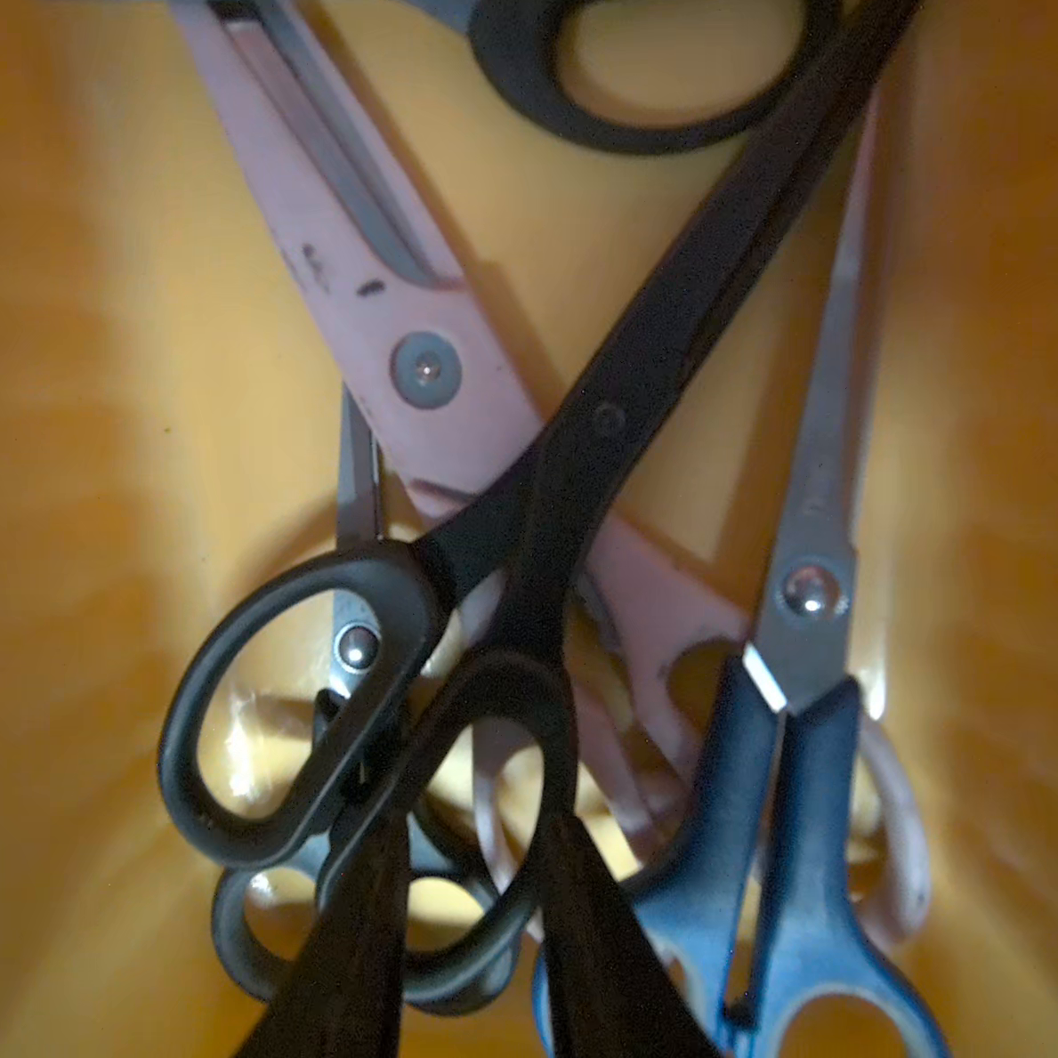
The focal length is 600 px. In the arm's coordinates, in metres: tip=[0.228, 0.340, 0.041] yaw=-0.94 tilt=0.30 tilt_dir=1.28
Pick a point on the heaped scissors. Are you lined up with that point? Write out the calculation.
Heaped scissors: pixel (520, 529)
Spot straight below the gripper: (487, 791)
Gap right in the image ≈ 0.005 m
Gap up in the image ≈ 0.047 m
Image right, in the arm's axes = (cos(yaw), sin(yaw)) = (cos(-0.94), sin(-0.94)) = (0.590, -0.808)
Image up, in the arm's axes = (-sin(yaw), cos(yaw)) = (0.808, 0.590)
Move = gap right * image right + gap up * image up = 0.005 * (0.590, -0.808) + 0.047 * (0.808, 0.590) = (0.041, 0.024) m
Goal = tip + move = (0.228, 0.340) + (0.041, 0.024) = (0.269, 0.364) m
Distance to move = sqrt(0.041^2 + 0.024^2) = 0.048 m
Lined up (within 0.02 m)? 0.048 >= 0.02, so no
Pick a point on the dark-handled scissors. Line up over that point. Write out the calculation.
Dark-handled scissors: pixel (504, 28)
Spot straight below the gripper: (487, 791)
Gap right in the image ≈ 0.000 m
Gap up in the image ≈ 0.117 m
Image right, in the arm's axes = (cos(yaw), sin(yaw)) = (cos(-0.94), sin(-0.94)) = (0.590, -0.808)
Image up, in the arm's axes = (-sin(yaw), cos(yaw)) = (0.808, 0.590)
Move = gap right * image right + gap up * image up = 0.000 * (0.590, -0.808) + 0.117 * (0.808, 0.590) = (0.095, 0.069) m
Goal = tip + move = (0.228, 0.340) + (0.095, 0.069) = (0.323, 0.409) m
Distance to move = sqrt(0.095^2 + 0.069^2) = 0.117 m
Lined up before the move (within 0.02 m)? 0.117 >= 0.02, so no
